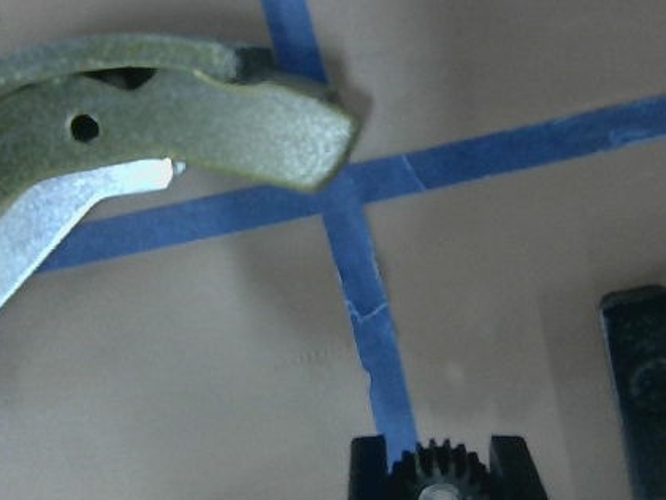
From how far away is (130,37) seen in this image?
143 millimetres

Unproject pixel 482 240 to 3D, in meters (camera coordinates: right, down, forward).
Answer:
(0.036, -0.002, 0.174)

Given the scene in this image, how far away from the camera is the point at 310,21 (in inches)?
6.50

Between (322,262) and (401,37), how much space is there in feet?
0.18

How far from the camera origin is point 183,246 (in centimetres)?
18.3

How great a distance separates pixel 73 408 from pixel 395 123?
11.2 centimetres

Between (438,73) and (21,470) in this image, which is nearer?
(438,73)

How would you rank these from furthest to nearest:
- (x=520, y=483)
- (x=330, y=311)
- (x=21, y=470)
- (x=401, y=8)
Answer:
1. (x=21, y=470)
2. (x=330, y=311)
3. (x=401, y=8)
4. (x=520, y=483)

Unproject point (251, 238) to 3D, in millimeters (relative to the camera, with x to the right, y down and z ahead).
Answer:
(-20, -3, 180)

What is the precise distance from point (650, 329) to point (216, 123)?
107mm

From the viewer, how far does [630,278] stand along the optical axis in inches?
6.80

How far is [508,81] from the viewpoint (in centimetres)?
16.4

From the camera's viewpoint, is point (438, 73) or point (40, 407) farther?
point (40, 407)

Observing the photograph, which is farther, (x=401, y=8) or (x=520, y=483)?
(x=401, y=8)

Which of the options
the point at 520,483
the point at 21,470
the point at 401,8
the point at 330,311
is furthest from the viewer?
the point at 21,470

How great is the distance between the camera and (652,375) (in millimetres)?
167

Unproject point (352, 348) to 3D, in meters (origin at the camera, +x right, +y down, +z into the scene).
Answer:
(0.005, 0.025, 0.185)

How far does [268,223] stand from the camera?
17.9cm

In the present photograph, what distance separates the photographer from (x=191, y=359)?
0.625 feet

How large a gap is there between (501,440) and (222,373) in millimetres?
74

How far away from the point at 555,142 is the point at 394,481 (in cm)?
8.3

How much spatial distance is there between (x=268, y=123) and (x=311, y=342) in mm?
60

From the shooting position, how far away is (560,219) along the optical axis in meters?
0.17
